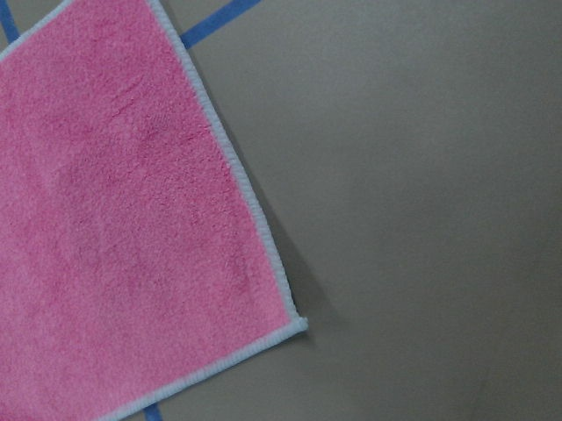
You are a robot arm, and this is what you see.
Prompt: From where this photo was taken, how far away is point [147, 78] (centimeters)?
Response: 23.8 cm

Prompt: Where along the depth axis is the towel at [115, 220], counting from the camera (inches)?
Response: 9.4 in

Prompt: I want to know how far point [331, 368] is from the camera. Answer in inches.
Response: 8.0 in

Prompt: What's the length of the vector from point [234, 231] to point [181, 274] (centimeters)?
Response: 4.0 cm

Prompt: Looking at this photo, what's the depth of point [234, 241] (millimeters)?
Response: 216 mm

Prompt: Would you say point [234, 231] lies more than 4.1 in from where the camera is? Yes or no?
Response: yes

